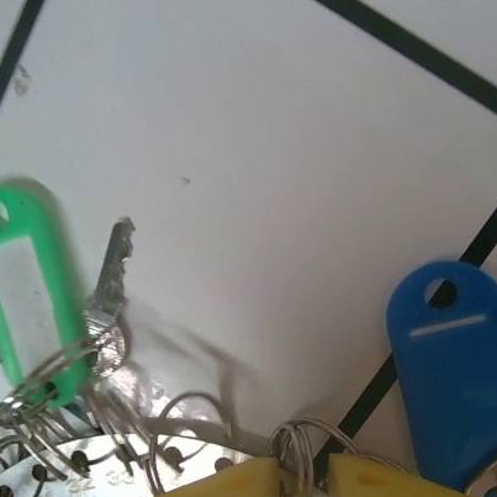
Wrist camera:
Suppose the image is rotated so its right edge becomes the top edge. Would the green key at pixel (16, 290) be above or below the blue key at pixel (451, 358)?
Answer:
Below.
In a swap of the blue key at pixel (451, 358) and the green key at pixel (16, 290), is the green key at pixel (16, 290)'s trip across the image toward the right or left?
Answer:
Right.
